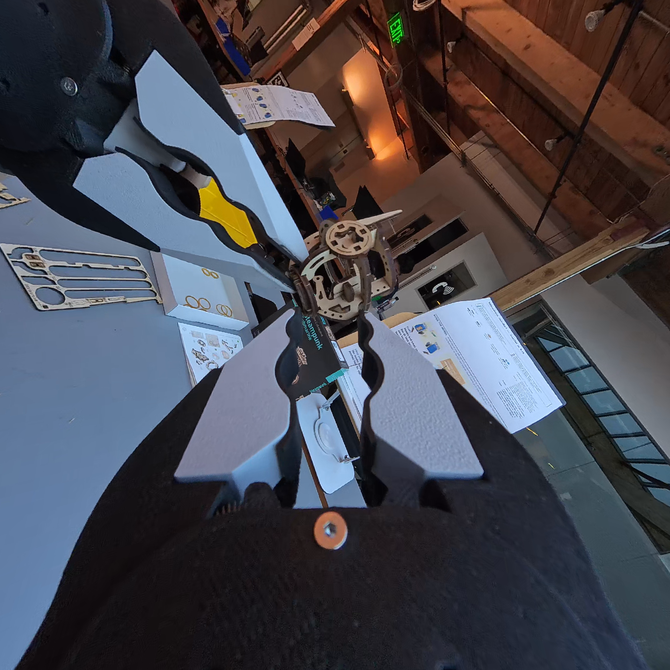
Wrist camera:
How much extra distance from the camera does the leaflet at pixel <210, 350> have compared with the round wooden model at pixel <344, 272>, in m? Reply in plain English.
The leaflet at pixel <210, 350> is more remote from the camera than the round wooden model at pixel <344, 272> by 0.37 metres.

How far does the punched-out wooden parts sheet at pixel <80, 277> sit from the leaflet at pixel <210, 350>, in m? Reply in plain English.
A string stretched from the leaflet at pixel <210, 350> to the punched-out wooden parts sheet at pixel <80, 277> would measure 0.21 metres.

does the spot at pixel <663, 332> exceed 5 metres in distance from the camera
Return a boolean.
false

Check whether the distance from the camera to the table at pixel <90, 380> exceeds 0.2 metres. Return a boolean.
true

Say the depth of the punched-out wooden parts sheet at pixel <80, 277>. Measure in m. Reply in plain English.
Seen from the camera, the punched-out wooden parts sheet at pixel <80, 277> lies at a depth of 0.37 metres.

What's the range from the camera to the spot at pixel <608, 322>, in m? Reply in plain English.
From the look of it, the spot at pixel <608, 322> is 3.29 metres from the camera.

